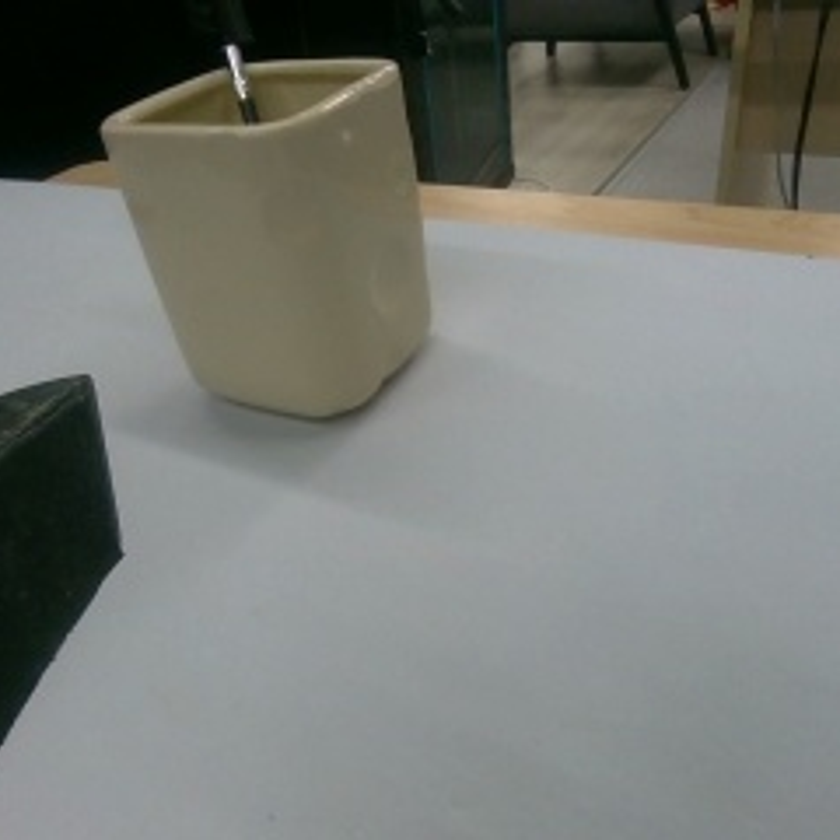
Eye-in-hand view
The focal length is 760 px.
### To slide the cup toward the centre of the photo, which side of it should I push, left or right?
left

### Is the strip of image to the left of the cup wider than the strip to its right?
no

